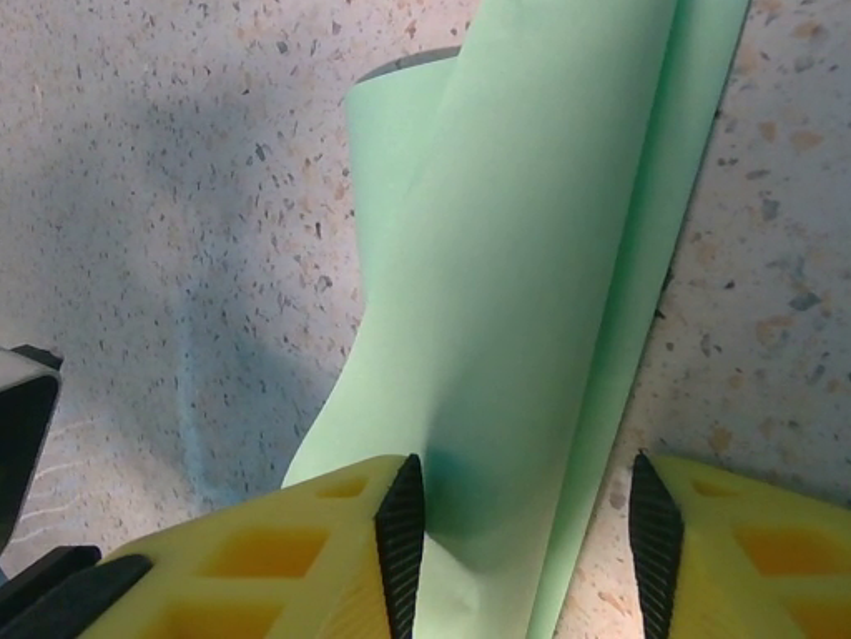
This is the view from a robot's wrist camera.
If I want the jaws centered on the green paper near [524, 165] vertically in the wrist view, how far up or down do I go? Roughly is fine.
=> Up by 0.04 metres.
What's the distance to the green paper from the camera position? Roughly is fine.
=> 0.09 metres.
